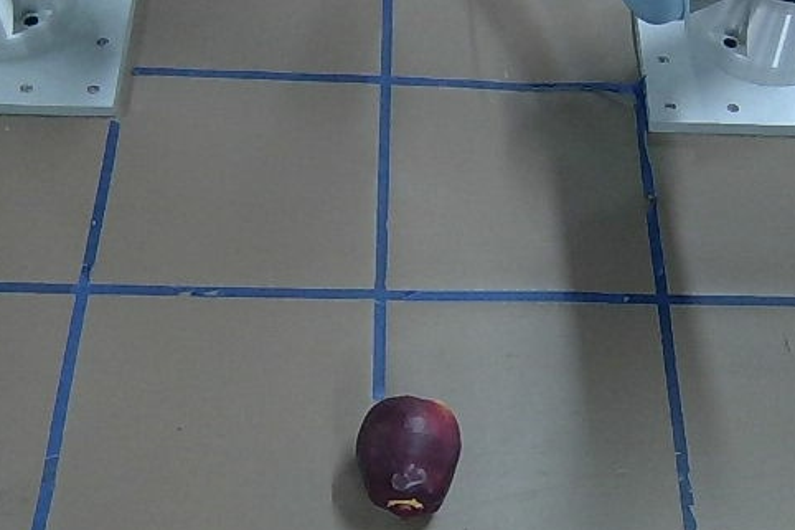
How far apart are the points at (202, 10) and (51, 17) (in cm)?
14.3
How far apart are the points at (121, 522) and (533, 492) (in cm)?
31.3
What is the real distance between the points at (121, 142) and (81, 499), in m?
0.352
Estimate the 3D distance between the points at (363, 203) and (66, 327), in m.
0.273
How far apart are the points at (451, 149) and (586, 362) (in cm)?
25.2
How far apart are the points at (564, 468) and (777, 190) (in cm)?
35.1
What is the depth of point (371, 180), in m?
1.030
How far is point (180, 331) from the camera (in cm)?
94.6
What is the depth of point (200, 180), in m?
1.029
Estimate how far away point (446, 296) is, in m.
0.971
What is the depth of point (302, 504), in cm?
87.0
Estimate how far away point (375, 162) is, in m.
1.035
